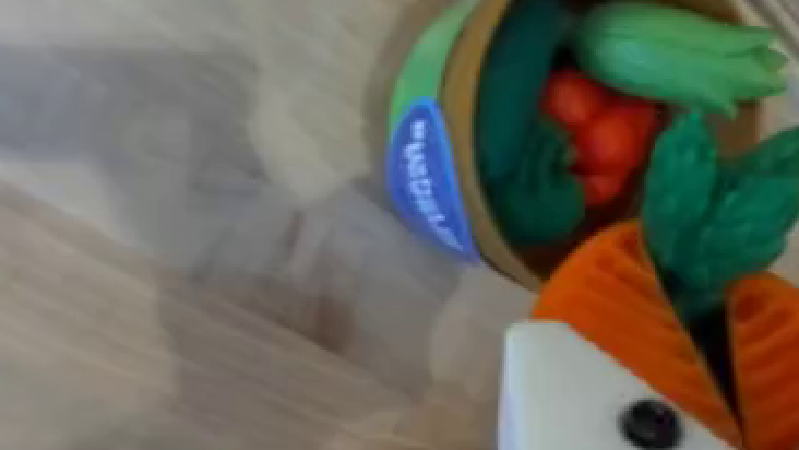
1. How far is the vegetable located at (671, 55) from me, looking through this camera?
around 11.9 inches
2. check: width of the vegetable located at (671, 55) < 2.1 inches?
yep
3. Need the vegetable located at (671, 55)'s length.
around 3.2 inches
